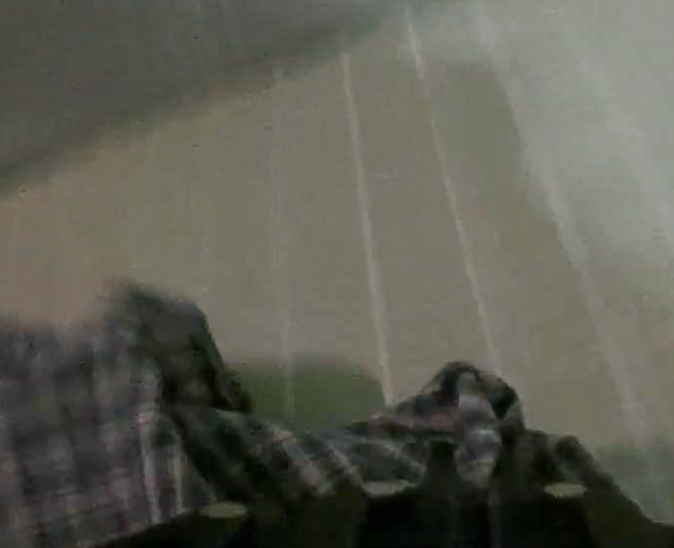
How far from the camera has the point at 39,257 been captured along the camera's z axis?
40.1 cm

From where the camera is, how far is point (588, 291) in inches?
9.57

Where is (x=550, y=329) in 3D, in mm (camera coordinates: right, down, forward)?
(71, 19, 241)

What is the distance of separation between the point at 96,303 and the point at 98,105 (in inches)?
5.56

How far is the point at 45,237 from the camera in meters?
0.410

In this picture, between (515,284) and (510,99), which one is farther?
(510,99)

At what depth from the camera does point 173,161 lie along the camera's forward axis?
1.305ft

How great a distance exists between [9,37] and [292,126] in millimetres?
183

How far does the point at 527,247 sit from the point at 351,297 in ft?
0.228

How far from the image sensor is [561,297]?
24.6 centimetres

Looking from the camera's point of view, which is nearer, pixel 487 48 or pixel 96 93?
pixel 487 48

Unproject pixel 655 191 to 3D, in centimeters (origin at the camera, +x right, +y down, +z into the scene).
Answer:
(11.8, -3.2, 25.7)

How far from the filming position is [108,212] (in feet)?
1.295

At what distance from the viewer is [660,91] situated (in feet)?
0.938

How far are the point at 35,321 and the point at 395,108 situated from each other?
215 millimetres

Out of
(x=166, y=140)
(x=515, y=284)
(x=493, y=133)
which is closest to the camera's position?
(x=515, y=284)

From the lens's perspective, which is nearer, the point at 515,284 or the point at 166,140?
the point at 515,284

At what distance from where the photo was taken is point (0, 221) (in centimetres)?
44.8

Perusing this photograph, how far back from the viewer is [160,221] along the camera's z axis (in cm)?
36.9

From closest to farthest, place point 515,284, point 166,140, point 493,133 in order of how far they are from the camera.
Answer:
point 515,284
point 493,133
point 166,140

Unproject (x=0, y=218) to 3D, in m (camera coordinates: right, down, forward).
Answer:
(-0.223, -0.036, 0.451)

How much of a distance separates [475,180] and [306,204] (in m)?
0.078

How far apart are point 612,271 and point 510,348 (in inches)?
1.79
